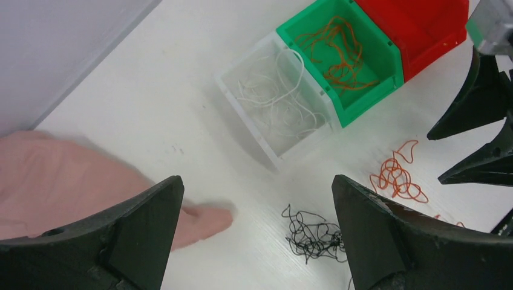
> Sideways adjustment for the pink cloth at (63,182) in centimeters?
Left: 32.9 centimetres.
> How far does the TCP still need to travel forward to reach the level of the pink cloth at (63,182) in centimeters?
15.0 centimetres.
